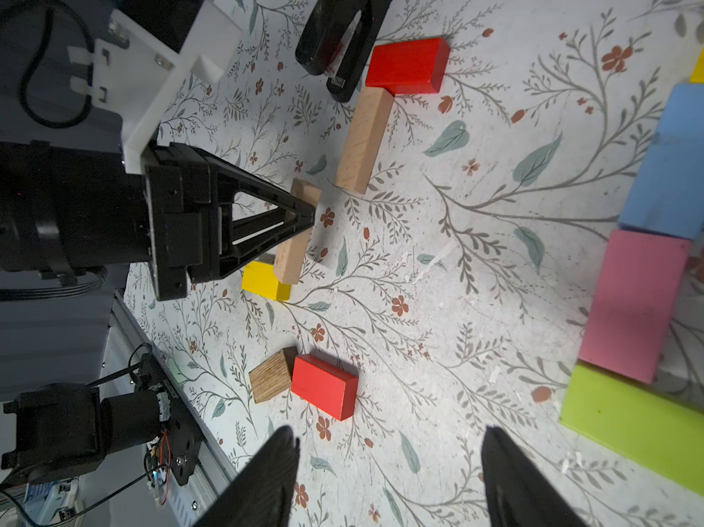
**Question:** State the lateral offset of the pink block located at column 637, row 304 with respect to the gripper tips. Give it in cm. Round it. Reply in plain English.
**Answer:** It's 11 cm right.

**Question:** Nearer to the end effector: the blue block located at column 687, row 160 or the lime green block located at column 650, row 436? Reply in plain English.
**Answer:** Go with the lime green block.

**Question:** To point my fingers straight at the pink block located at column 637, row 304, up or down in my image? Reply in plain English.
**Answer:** The answer is up.

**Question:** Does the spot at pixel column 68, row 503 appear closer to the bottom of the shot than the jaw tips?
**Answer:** Yes.

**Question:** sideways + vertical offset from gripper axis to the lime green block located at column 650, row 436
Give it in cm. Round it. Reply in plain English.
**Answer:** It's 11 cm right and 3 cm down in the gripper's frame.

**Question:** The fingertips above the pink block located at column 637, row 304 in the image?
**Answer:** No.

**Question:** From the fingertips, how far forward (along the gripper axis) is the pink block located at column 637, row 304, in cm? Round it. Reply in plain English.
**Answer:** 6 cm more.

